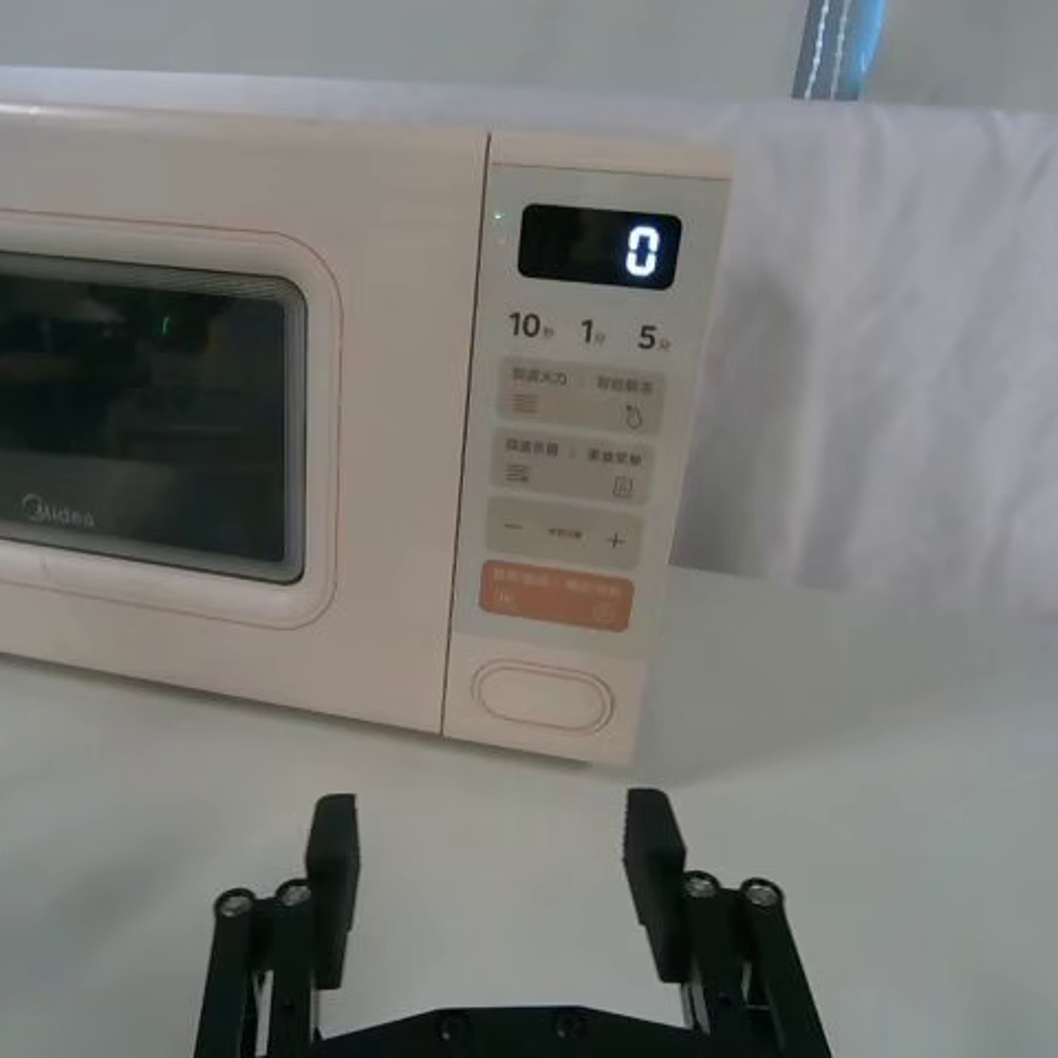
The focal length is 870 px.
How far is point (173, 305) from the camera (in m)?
0.332
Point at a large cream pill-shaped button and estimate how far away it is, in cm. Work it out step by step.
Position in the image: (523, 693)
Edges: (472, 683), (611, 708)
Size in pixels = √((611 - 472)² + (708 - 683)²) = 141 px
Physical size ≈ 5.8 cm
Distance = focal length · physical size / size in pixels = 870 · 5.8 / 141 = 35.8 cm
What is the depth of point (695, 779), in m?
0.385
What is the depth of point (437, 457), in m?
0.330
